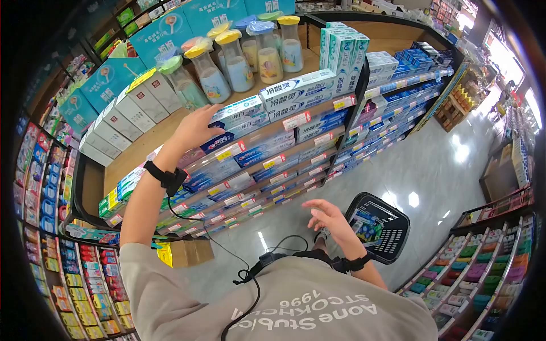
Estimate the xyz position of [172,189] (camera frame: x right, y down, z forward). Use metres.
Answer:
(-0.259, 0.037, 0.362)

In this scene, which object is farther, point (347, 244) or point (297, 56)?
point (297, 56)

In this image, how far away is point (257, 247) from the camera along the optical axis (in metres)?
1.62

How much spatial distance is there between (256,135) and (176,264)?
116.7cm

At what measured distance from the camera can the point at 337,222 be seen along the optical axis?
1.360 ft

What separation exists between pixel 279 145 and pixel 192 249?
114.7 cm

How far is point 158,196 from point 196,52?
37.9 centimetres

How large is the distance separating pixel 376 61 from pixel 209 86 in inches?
22.54

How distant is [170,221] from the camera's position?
792mm

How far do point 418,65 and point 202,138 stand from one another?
0.97 m

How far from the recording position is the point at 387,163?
164.7cm

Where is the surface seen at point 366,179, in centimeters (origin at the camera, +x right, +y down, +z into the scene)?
(87.1, 5.8, 161.5)

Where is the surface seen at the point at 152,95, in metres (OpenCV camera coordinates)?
(-0.459, -0.281, 0.458)

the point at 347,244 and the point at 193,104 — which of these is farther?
the point at 193,104

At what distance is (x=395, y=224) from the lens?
43.82 inches

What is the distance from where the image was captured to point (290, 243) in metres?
1.41

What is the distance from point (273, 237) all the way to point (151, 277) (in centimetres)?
135.6

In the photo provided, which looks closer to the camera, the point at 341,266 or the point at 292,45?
the point at 341,266

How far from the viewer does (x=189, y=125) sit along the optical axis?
13.55 inches

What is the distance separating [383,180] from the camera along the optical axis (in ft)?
5.28

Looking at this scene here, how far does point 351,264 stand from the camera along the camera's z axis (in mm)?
404
